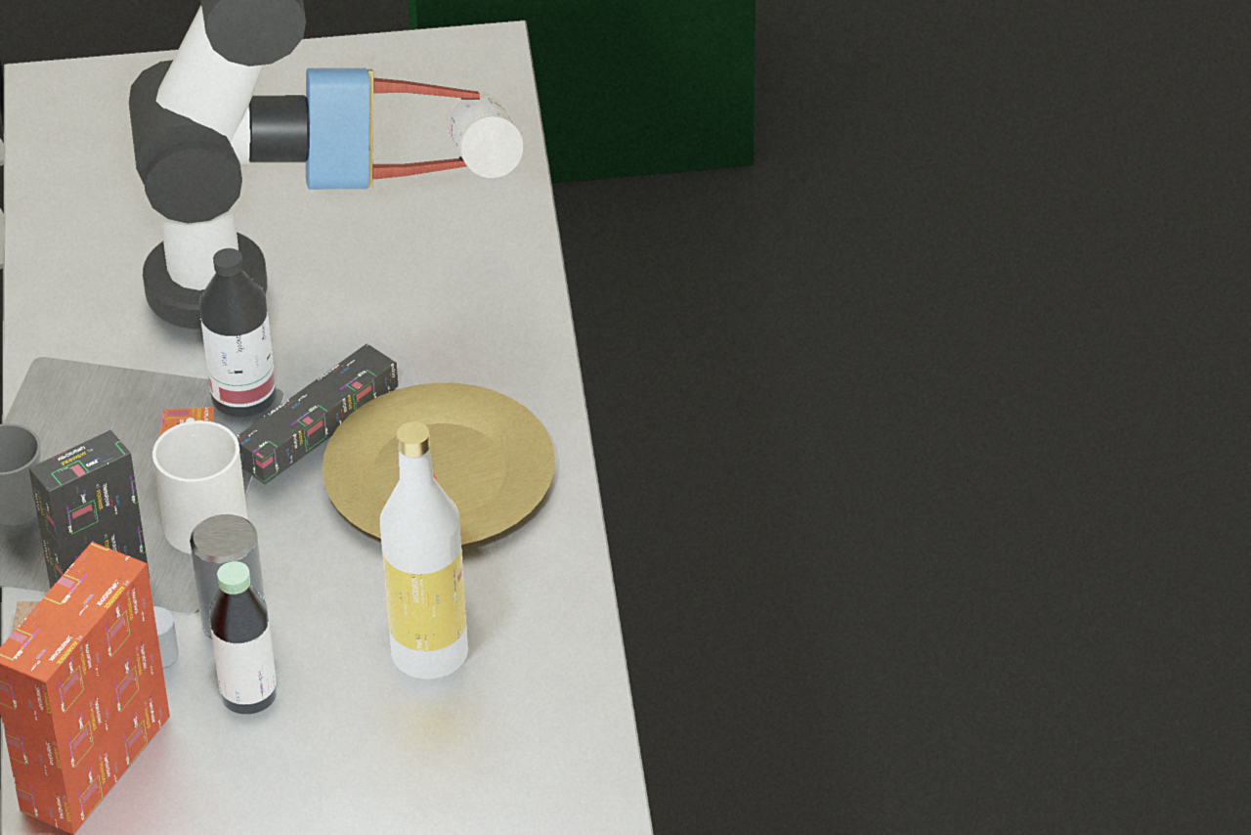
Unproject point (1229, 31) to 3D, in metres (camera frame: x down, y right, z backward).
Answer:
(-0.594, 0.930, -5.755)

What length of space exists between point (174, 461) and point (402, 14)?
2.132m

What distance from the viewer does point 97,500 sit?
3653mm

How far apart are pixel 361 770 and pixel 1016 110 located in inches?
92.52

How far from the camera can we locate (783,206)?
17.971 ft

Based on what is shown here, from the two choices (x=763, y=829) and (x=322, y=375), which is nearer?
(x=322, y=375)

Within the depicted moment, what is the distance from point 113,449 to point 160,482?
10.8 centimetres

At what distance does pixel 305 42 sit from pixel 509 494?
800 millimetres

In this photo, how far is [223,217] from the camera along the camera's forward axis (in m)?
3.977

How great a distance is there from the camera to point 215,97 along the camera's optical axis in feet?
12.634

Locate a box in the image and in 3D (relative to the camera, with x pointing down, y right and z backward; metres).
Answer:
[315, 412], at (-0.006, -0.323, -3.884)

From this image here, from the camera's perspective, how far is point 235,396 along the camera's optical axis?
3.912m

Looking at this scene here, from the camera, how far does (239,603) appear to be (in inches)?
139.59

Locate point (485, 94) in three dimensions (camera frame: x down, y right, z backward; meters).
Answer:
(-0.347, -0.150, -4.008)

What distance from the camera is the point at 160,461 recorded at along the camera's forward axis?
12.371ft

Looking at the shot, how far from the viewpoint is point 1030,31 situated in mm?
5763

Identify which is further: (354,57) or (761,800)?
(761,800)

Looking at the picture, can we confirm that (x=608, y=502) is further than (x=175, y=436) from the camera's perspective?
Yes
